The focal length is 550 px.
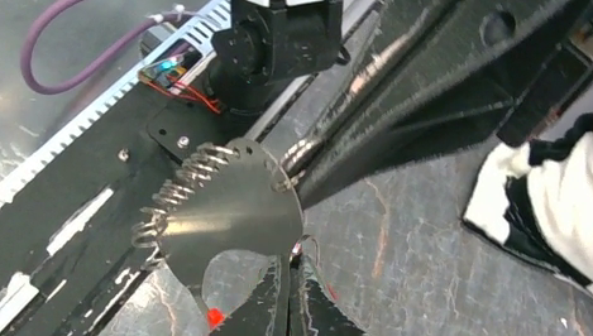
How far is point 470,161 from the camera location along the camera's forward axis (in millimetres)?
631

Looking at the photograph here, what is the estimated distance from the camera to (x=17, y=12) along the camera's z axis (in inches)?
19.11

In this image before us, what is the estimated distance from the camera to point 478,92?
0.18 meters

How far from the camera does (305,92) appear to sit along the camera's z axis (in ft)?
1.90

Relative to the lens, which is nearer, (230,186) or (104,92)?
(230,186)

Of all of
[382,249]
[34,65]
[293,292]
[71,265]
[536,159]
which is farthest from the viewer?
[536,159]

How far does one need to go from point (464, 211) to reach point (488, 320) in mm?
118

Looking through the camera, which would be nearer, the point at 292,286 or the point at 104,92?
the point at 292,286

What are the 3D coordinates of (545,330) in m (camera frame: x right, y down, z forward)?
(0.267, 0.174, 0.573)

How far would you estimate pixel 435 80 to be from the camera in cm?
15.2

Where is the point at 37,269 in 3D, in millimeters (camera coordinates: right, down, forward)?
(-195, 77, 405)

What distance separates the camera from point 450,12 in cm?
15.2

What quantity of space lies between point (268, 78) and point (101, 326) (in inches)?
8.99

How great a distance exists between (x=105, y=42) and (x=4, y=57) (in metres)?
0.09

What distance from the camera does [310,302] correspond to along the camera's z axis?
0.342 ft

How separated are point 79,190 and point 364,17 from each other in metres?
0.39

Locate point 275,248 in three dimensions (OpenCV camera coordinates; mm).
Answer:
(-7, 26, 177)

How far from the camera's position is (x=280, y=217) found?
174 mm

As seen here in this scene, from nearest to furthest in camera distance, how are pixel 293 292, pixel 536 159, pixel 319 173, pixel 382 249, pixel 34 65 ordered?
1. pixel 293 292
2. pixel 319 173
3. pixel 34 65
4. pixel 382 249
5. pixel 536 159

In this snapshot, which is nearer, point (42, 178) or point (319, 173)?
point (319, 173)

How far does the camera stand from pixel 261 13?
1.323 ft

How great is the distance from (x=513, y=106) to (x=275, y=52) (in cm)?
25.3

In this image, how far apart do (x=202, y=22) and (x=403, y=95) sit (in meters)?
0.44
